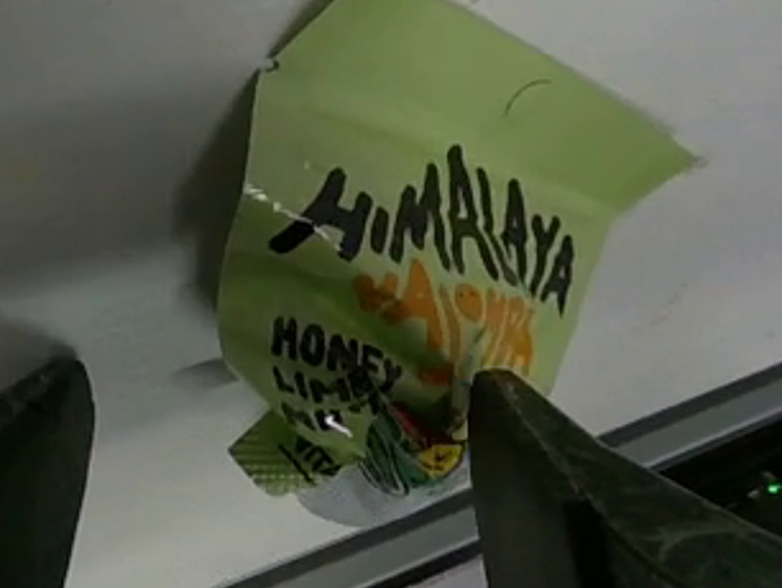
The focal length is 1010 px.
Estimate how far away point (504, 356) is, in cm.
16.0
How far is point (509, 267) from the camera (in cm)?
15.9
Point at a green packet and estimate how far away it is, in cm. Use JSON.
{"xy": [440, 180], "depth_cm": 14.3}
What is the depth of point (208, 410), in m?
0.176
